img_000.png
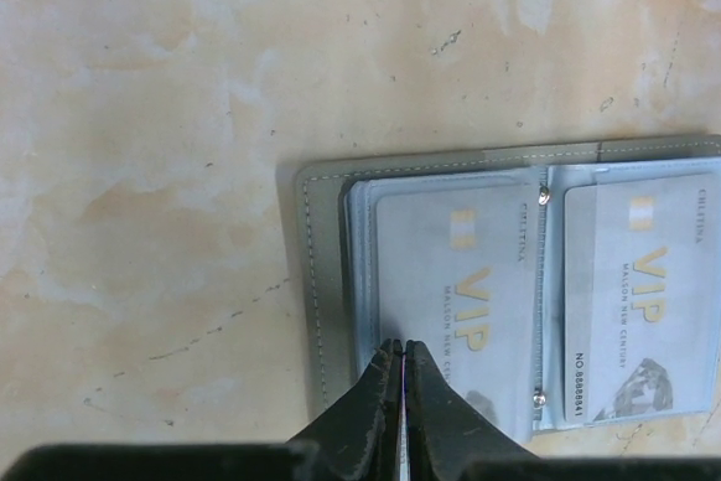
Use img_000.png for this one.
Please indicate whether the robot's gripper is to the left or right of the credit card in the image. left
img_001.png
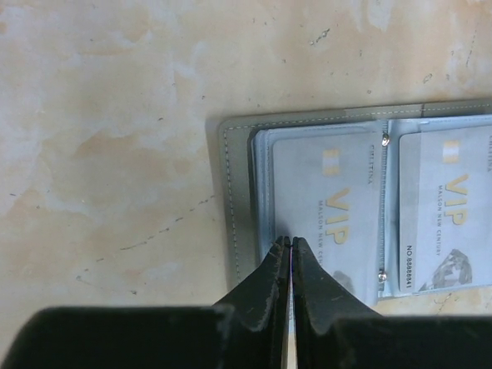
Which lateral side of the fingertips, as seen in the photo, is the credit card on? right
